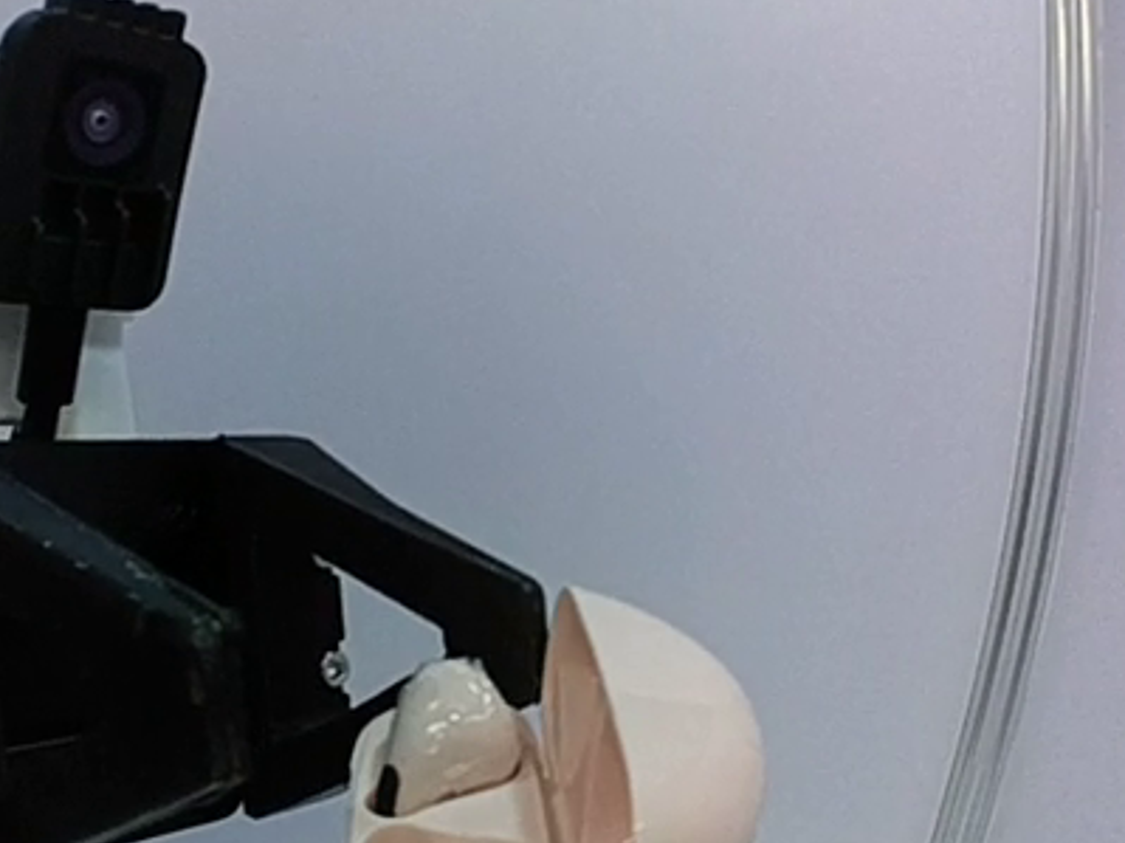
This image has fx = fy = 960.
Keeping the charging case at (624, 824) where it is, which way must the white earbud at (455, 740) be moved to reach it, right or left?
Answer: right
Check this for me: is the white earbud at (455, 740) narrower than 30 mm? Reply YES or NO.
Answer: YES
